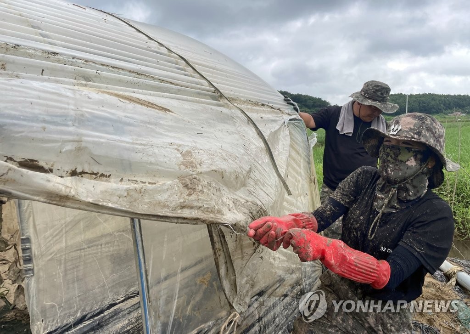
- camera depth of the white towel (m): 2.4
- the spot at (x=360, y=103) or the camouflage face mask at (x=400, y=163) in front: camouflage face mask at (x=400, y=163)
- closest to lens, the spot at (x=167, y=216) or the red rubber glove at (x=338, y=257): spot at (x=167, y=216)
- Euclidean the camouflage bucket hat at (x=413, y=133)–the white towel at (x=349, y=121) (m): 1.2
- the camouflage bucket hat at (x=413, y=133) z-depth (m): 1.3
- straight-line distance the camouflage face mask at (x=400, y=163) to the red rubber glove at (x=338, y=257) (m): 0.4
